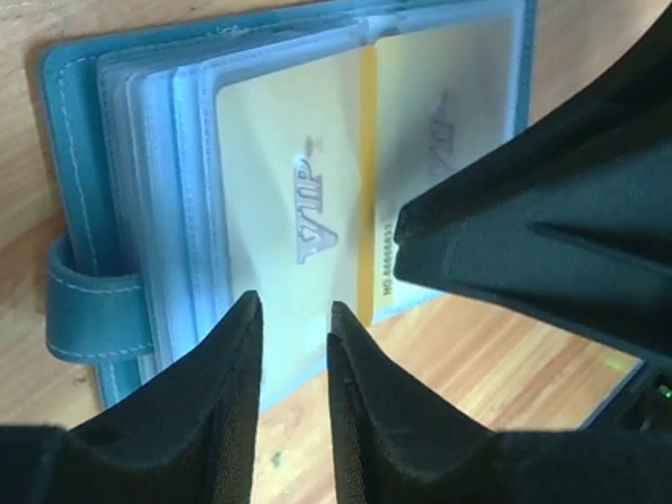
I'm trying to tell which is farther from the camera, point column 620, row 252 or the blue-teal cover at column 84, row 152. Point column 620, row 252
Find the distance between point column 584, row 362 and the blue-teal cover at column 84, row 152. About 29.0cm
Depth reading at point column 114, row 67? About 13.2cm
What's the straight distance from point column 114, row 67 over to point column 238, row 100? About 2.7cm
Say the depth of point column 458, row 179. About 18.8cm
Check whether the distance from the camera to point column 584, row 362 is below 18cm. Yes or no? No
From the camera's point of view, how much farther is point column 544, row 279 than point column 259, row 339? About 4.7cm
